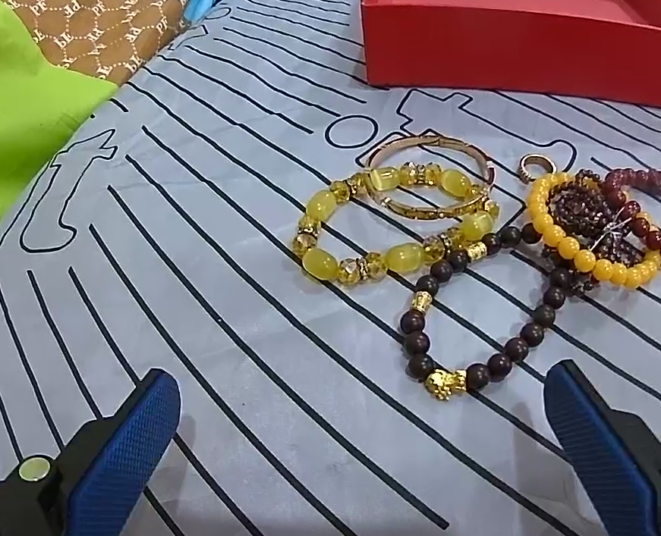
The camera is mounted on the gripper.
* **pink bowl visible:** no
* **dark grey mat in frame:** no
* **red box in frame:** yes
